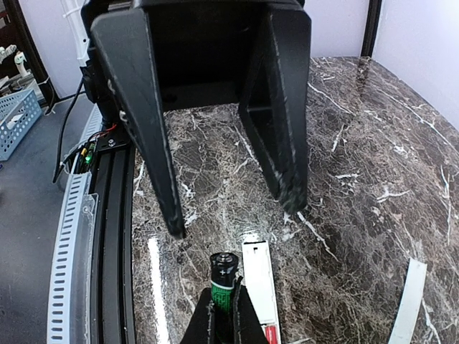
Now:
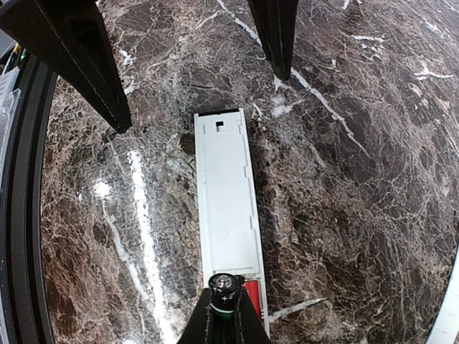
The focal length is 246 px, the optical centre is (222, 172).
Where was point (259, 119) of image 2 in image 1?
[275, 242]
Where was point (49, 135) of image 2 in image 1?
[134, 239]
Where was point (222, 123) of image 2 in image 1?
[257, 248]
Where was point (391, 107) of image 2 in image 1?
[356, 227]
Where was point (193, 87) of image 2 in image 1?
[236, 221]
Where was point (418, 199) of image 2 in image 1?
[369, 282]
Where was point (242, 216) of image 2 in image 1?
[268, 295]
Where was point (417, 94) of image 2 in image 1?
[376, 214]
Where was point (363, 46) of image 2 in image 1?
[343, 183]
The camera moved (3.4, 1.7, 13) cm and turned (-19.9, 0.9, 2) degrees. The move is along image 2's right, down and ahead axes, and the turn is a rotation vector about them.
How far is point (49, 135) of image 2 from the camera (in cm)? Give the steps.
Match in image 1: (134, 239)
Lens distortion: too large to triangulate
Depth ≈ 17.7 cm
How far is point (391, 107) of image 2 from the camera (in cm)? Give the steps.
Match in image 1: (356, 227)
Lens distortion: too large to triangulate
Depth ≈ 15.9 cm
